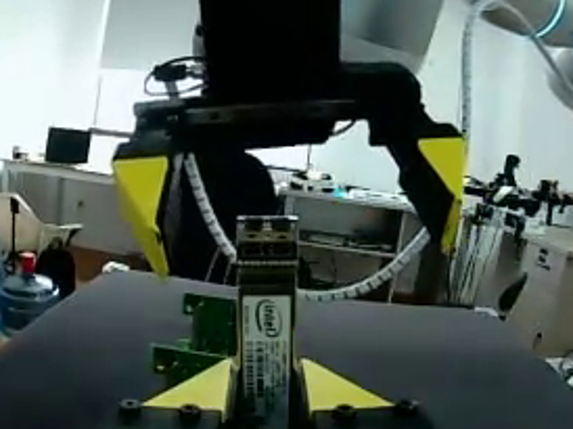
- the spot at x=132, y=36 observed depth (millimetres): 2934
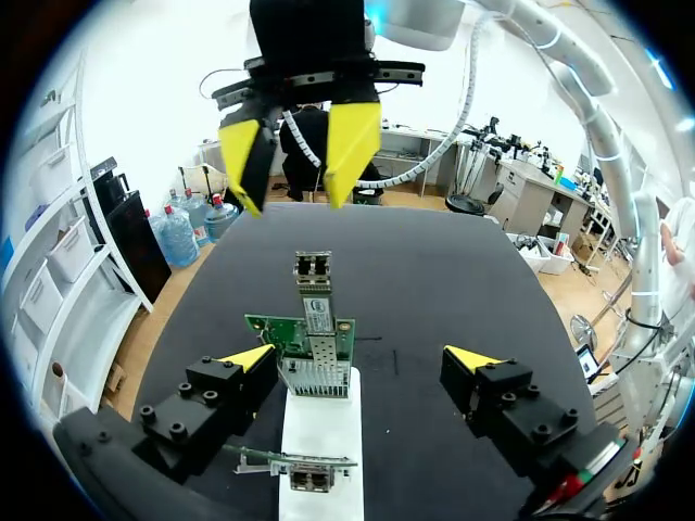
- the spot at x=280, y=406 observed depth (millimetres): 203
